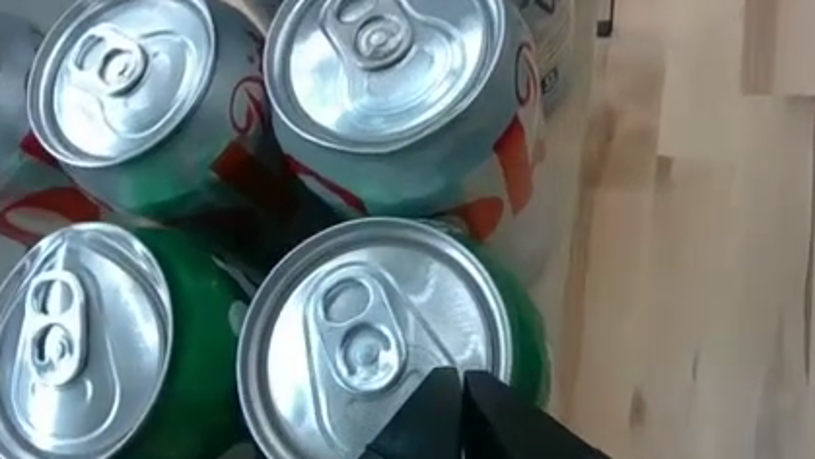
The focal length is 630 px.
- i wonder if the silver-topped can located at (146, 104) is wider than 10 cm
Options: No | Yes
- No
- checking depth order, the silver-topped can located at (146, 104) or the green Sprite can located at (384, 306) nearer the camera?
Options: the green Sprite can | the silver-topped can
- the green Sprite can
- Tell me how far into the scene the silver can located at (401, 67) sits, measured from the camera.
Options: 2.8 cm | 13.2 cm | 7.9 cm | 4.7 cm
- 13.2 cm
